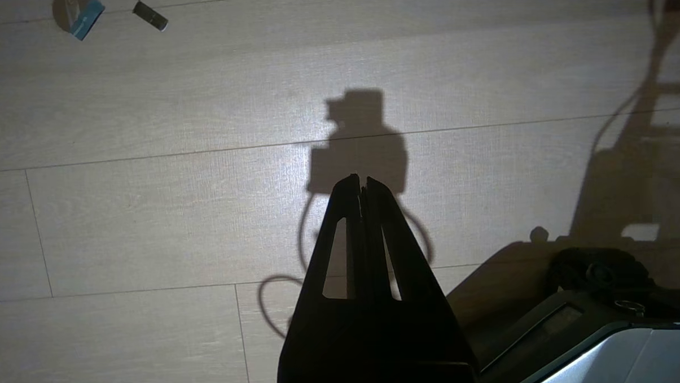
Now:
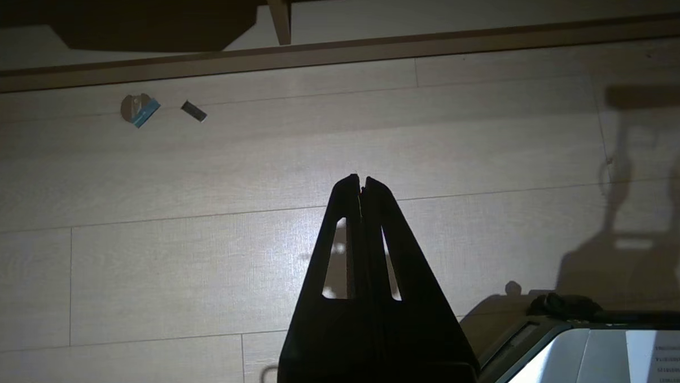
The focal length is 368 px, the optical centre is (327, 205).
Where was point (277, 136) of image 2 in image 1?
[261, 49]
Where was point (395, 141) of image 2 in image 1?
[412, 55]
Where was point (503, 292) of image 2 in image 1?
[527, 238]
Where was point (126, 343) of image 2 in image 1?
[111, 294]
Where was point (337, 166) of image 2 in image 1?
[339, 90]
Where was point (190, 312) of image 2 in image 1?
[176, 262]
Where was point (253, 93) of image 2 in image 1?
out of view
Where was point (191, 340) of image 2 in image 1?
[180, 291]
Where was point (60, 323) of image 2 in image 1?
[36, 275]
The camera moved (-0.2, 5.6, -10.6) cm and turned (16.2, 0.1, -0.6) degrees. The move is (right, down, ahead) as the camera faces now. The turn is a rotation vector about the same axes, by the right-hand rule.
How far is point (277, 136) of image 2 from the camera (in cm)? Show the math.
In image 1: (261, 49)
Lens distortion: small
Without the rotation = (261, 49) rotated by (-16.2, -0.1, 0.6) degrees = (266, 161)
Shift in y = 161 - 136 = 25 px
Pixels from centre = 161 - 205 = -44 px
Depth = (focal length · move down - pixels from centre · move ahead) / shift = (368 · 5.6 - (-44) · (-10.6)) / 25 = (2060.8 - 466.4) / 25 = 1594.4 / 25 = 63.8 cm
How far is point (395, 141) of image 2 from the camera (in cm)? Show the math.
In image 1: (412, 55)
Lens distortion: small
Without the rotation = (412, 55) rotated by (-16.2, -0.1, 0.6) degrees = (406, 167)
Shift in y = 167 - 141 = 26 px
Pixels from centre = 167 - 205 = -38 px
Depth = (focal length · move down - pixels from centre · move ahead) / shift = (368 · 5.6 - (-38) · (-10.6)) / 26 = (2060.8 - 402.8) / 26 = 1658 / 26 = 63.8 cm
